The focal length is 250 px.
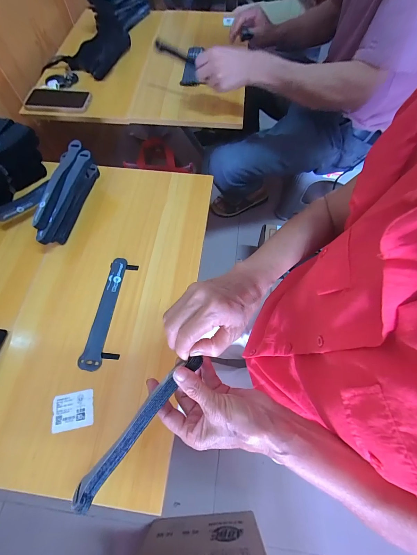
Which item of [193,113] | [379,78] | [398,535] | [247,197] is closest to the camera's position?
[398,535]

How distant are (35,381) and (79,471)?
0.144 m

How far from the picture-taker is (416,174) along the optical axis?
20.7 centimetres

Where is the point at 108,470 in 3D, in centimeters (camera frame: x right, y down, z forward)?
(-10.1, 19.4, 25.4)

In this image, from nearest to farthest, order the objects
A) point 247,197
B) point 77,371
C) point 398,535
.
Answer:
point 398,535 → point 77,371 → point 247,197

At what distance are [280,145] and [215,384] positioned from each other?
2.257 feet

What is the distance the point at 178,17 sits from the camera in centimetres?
87.8

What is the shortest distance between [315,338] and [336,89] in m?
0.554

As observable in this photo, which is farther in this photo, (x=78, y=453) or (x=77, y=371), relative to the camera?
(x=77, y=371)

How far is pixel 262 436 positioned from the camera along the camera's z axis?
0.227 metres

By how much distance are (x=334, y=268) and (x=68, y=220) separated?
1.558 ft

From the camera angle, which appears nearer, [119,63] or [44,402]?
[44,402]

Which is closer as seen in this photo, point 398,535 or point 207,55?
point 398,535

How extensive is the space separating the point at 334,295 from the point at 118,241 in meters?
0.410

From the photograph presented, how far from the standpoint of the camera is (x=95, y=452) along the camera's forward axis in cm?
34.9

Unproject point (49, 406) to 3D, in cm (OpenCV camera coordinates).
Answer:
(-23.8, 19.2, 37.5)

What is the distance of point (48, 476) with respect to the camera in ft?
1.099

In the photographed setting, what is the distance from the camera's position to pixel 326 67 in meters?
0.526

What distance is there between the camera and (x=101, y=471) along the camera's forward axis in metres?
0.254

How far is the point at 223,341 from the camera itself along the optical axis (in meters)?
0.253

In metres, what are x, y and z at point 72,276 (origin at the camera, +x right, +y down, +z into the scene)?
(-0.249, -0.002, 0.461)

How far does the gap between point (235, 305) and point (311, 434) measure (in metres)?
0.149

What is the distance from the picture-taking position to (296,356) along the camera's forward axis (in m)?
0.347
